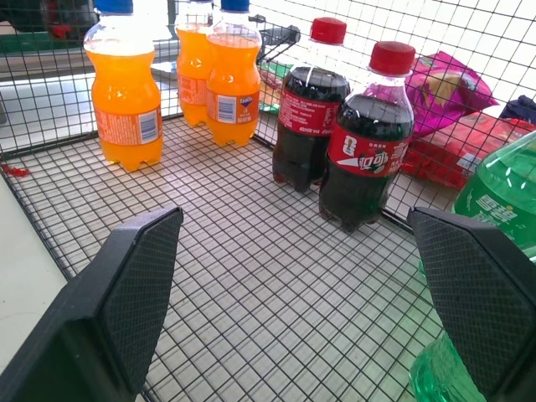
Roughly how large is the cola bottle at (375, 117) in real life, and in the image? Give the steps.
Actual size ≈ 16.0 cm
Edges: (343, 228), (398, 43)
Size in the image = √((398 − 343)² + (228 − 43)²) = 193 px
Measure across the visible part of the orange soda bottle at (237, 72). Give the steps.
Actual size ≈ 5.3 cm
Edges: (211, 72), (258, 73)
Size in the image = √((258 − 211)² + (73 − 72)²) = 47 px
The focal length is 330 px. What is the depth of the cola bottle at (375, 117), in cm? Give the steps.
Distance from the camera = focal length × actual size / size in the image = 330 × 16.0 / 193 = 27.4 cm
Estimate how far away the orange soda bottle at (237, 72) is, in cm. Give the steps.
Distance from the camera = focal length × actual size / size in the image = 330 × 5.3 / 47 = 37.2 cm
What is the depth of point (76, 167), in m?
0.36
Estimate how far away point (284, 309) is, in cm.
24.9
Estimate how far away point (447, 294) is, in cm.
8.3
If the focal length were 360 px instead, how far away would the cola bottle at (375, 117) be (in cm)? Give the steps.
Distance from the camera = focal length × actual size / size in the image = 360 × 16.0 / 193 = 29.8 cm
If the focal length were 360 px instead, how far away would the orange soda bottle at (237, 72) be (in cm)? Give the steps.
Distance from the camera = focal length × actual size / size in the image = 360 × 5.3 / 47 = 40.6 cm
